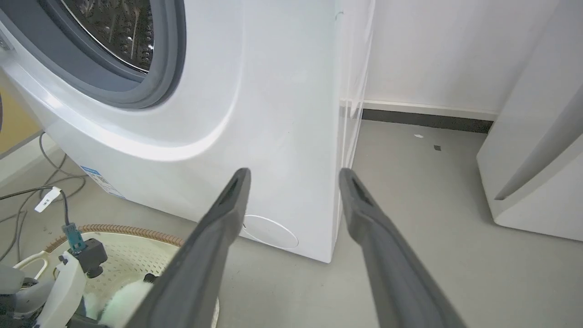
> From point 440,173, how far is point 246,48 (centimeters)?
roughly 60.7 centimeters
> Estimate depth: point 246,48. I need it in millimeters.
roughly 173 millimeters
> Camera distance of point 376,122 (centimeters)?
roughly 75.2 centimeters
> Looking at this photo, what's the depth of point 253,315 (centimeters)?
roughly 40.2 centimeters
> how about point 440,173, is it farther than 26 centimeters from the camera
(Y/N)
Y
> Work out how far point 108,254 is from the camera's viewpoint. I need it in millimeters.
roughly 408 millimeters
